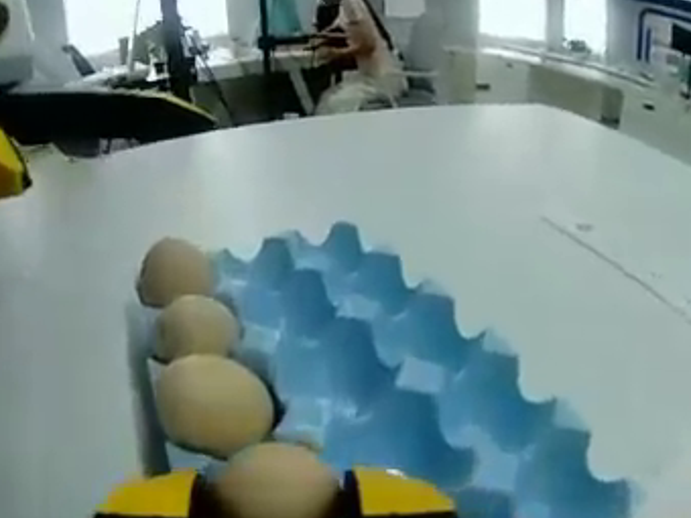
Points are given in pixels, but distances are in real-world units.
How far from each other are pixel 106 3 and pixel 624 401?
453.0 centimetres

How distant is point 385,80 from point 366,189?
1840 millimetres

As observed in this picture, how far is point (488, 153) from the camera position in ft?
1.77

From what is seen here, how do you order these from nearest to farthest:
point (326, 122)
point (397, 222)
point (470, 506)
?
1. point (470, 506)
2. point (397, 222)
3. point (326, 122)

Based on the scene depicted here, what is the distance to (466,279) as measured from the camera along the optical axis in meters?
0.28

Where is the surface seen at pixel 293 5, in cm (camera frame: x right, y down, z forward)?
(-17.6, -106.0, 154.4)

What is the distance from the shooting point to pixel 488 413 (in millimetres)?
164

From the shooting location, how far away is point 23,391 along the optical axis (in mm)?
177

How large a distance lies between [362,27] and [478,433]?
2337 mm

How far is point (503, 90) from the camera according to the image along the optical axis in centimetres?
290.1

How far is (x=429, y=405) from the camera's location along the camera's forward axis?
0.494 feet

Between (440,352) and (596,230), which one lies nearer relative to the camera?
(440,352)

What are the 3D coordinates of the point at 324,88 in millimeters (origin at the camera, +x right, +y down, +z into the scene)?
(-92, -919, 2172)

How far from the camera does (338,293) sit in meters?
0.22

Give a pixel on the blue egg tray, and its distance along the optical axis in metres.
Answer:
(401, 382), 0.154 metres

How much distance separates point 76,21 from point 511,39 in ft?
16.70

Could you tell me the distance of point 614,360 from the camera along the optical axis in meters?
0.21
